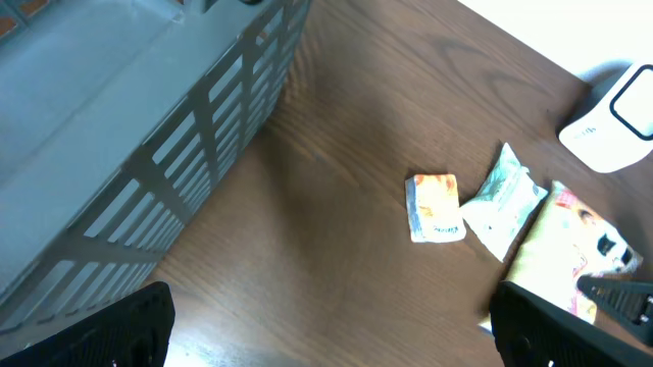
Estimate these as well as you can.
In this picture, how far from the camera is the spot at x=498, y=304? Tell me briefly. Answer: The camera sees the spot at x=498, y=304 at a depth of 9.0 centimetres.
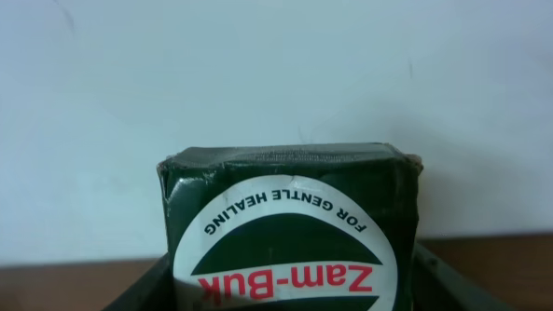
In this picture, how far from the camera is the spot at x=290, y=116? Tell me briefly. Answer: The camera sees the spot at x=290, y=116 at a depth of 22.5 centimetres.
